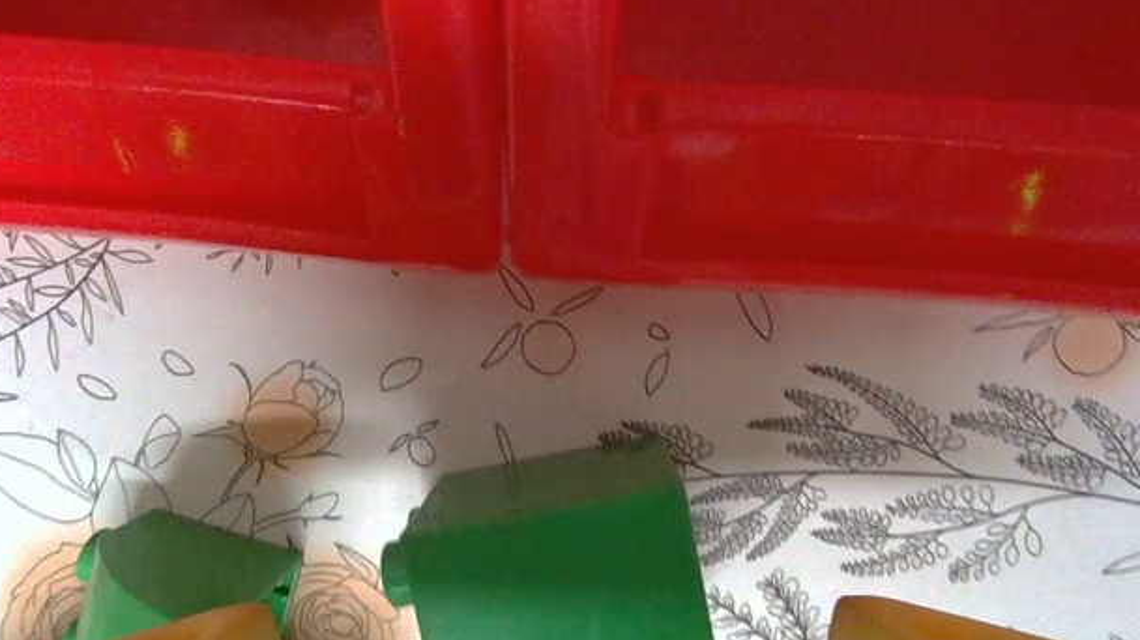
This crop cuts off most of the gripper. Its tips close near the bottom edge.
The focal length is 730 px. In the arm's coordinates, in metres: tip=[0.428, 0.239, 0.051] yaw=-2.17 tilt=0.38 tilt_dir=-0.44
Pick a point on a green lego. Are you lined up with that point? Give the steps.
Green lego: at (551, 579)
Going straight down, the gripper lands at: (556, 627)
Gap right in the image ≈ 0.000 m
Gap up in the image ≈ 0.007 m
Image right, in the arm's axes = (cos(yaw), sin(yaw)) = (cos(-2.17), sin(-2.17)) = (-0.564, -0.826)
Image up, in the arm's axes = (-sin(yaw), cos(yaw)) = (0.826, -0.564)
Move = gap right × image right + gap up × image up = 0.000 × (-0.564, -0.826) + 0.007 × (0.826, -0.564) = (0.006, -0.004) m
New position = tip + move = (0.428, 0.239) + (0.006, -0.004) = (0.434, 0.235) m
Length of the move = √(0.006² + (-0.004)²) = 0.007 m
Lined up (within 0.02 m)? 0.007 < 0.02, so yes
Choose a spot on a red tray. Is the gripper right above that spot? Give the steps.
Red tray: at (309, 107)
Going straight down, the gripper lands at: (556, 627)
Gap right in the image ≈ -0.024 m
Gap up in the image ≈ 0.064 m
Image right, in the arm's axes = (cos(yaw), sin(yaw)) = (cos(-2.17), sin(-2.17)) = (-0.564, -0.826)
Image up, in the arm's axes = (-sin(yaw), cos(yaw)) = (0.826, -0.564)
Move = gap right × image right + gap up × image up = -0.024 × (-0.564, -0.826) + 0.064 × (0.826, -0.564) = (0.066, -0.016) m
New position = tip + move = (0.428, 0.239) + (0.066, -0.016) = (0.494, 0.223) m
Length of the move = √(0.066² + (-0.016)²) = 0.068 m
Lined up (within 0.02 m)? 0.068 ≥ 0.02, so no
